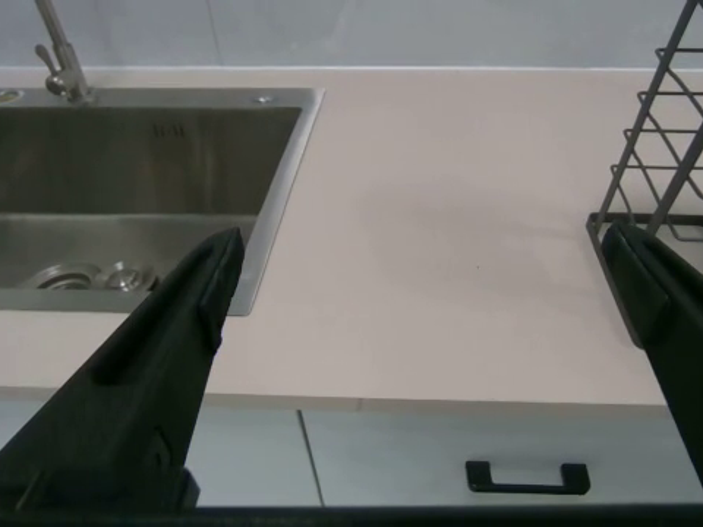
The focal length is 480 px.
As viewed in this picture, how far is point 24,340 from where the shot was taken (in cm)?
38.0

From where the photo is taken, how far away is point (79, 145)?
0.704 metres

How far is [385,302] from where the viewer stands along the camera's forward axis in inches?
15.06

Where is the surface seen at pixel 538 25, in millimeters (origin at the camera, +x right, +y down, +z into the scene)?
(281, -357, 697)

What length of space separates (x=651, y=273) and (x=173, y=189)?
71.4 cm

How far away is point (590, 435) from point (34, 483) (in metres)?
0.380

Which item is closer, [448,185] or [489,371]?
[489,371]

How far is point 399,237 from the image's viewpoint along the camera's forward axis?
17.29 inches

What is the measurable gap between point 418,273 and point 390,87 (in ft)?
1.268

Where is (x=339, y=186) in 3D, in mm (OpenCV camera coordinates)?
(-11, -80, 507)

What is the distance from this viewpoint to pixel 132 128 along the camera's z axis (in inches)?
26.93

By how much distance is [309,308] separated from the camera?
1.259 ft

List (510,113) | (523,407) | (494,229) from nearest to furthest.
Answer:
(523,407) → (494,229) → (510,113)

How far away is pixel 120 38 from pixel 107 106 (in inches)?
6.08

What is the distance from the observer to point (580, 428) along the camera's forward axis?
344mm

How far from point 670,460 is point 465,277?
229mm

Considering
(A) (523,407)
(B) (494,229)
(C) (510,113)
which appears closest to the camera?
(A) (523,407)

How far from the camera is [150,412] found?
7.9 centimetres

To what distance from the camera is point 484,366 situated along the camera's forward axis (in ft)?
1.089

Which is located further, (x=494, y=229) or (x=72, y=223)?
(x=72, y=223)

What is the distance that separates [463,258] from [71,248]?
579 mm

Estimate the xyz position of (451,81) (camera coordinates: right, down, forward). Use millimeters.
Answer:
(150, -269, 698)

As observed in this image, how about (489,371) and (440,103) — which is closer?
(489,371)
